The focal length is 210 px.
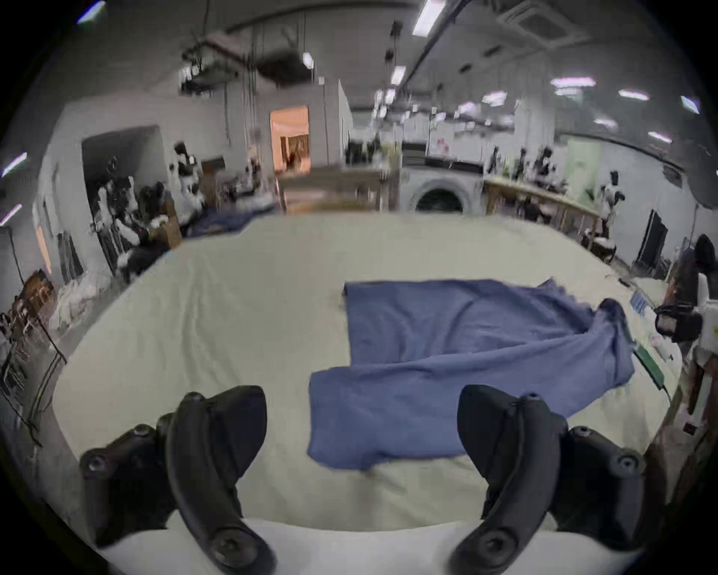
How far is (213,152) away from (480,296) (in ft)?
20.134

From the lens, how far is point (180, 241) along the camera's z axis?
2.214 m

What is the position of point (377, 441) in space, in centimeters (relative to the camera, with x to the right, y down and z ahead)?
(2.0, 16.4, 19.0)

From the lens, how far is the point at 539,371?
23.3cm

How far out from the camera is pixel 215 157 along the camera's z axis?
3.739m

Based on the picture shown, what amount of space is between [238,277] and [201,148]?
5.526 meters

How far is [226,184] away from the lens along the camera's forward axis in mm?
3341

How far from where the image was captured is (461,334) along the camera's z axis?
1.009ft

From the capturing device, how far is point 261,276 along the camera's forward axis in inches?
18.69

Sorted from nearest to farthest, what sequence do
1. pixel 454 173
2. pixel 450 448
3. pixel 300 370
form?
1. pixel 450 448
2. pixel 300 370
3. pixel 454 173

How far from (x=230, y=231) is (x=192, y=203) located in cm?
298.4

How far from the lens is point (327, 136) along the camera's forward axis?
15.870 ft

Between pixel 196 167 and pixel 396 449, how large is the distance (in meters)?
4.128

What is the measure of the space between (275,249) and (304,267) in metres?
0.169

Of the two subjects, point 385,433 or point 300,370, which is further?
point 300,370

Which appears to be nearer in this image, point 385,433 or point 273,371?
point 385,433

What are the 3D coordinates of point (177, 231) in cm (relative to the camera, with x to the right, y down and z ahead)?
(-246.5, -76.8, 214.2)

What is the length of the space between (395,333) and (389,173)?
124.9cm

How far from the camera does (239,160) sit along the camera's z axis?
14.413 ft

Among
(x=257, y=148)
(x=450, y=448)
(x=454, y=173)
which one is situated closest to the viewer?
(x=450, y=448)

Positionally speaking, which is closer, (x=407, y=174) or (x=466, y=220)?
(x=466, y=220)

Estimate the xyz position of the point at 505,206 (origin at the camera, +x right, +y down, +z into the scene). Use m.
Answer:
(3.416, -1.913, 3.978)

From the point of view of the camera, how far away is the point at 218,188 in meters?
3.322
